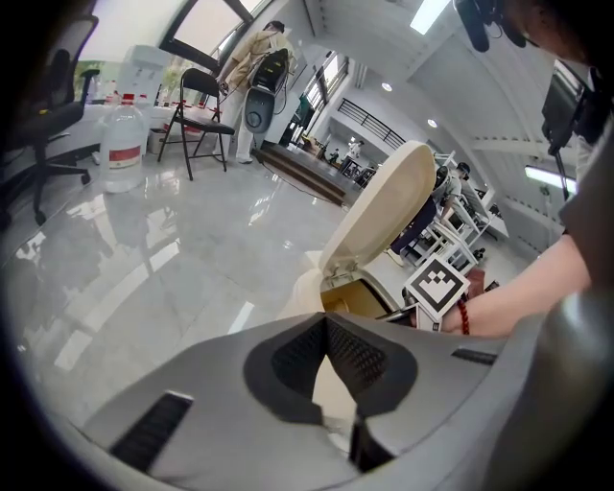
<question>is the camera less than 400 cm away from the surface at (x=302, y=198)</question>
<answer>yes</answer>
<question>From where this photo was taken, how far away is the surface at (x=204, y=253)?</question>
<answer>52 cm</answer>
<question>distance from the surface at (x=270, y=133) to the surface at (x=278, y=128)?</question>
<answer>22 cm</answer>
<question>The surface at (x=196, y=300) and the surface at (x=278, y=128): which of them is farther from the lens?</question>
<answer>the surface at (x=278, y=128)</answer>
<question>What's the z-distance of the surface at (x=240, y=138) from the camera?</question>
<answer>129 cm</answer>
<question>I'd like the distance from the camera to the surface at (x=241, y=265).</question>
<answer>59 cm</answer>
<question>What's the depth to the surface at (x=270, y=133)?</question>
<answer>204 cm</answer>
